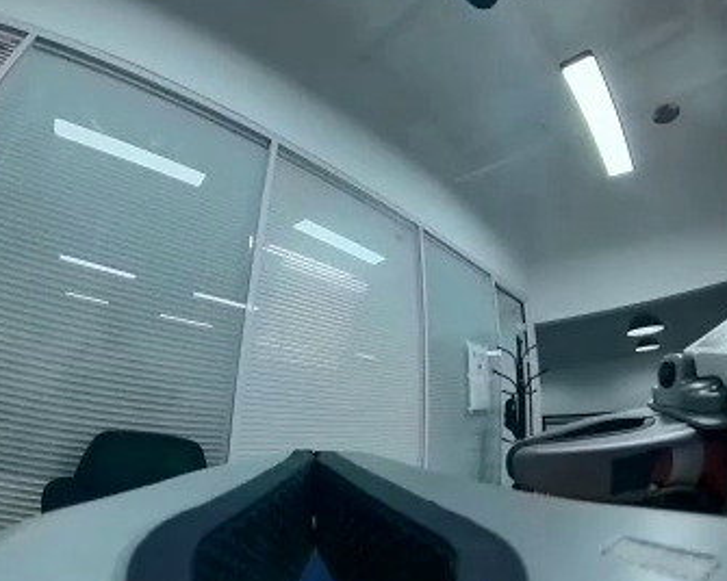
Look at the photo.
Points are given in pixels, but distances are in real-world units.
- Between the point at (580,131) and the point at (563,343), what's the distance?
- ~2.08 metres
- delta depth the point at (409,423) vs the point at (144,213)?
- ~0.67 metres
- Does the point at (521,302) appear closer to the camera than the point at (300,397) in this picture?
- no
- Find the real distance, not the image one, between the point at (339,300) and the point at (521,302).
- ~2.51 metres
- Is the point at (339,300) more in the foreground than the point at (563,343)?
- yes
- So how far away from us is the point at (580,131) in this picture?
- ~2.52 metres
